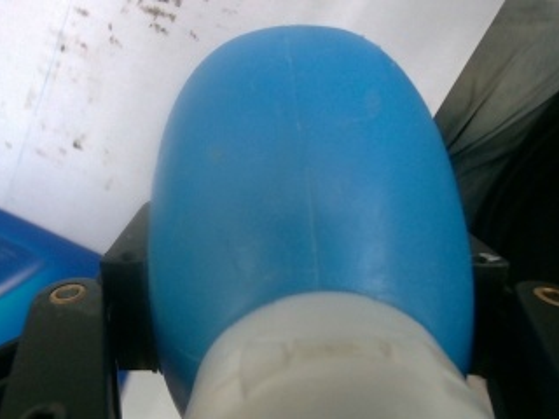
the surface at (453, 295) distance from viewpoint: 7.2 centimeters
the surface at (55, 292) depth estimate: 7.0 centimeters
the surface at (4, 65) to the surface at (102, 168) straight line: 10.8 centimeters
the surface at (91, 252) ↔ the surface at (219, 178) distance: 30.5 centimeters
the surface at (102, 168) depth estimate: 31.2 centimeters
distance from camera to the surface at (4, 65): 28.2 centimeters
